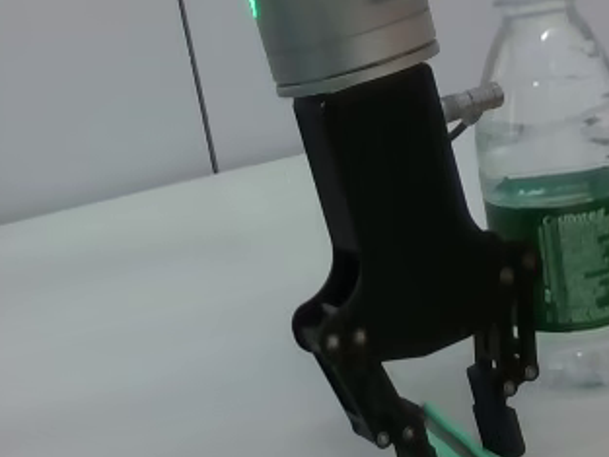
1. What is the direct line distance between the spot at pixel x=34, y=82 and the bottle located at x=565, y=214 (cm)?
about 52.6 cm
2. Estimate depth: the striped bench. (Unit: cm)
No striped bench in view, so I can't say.
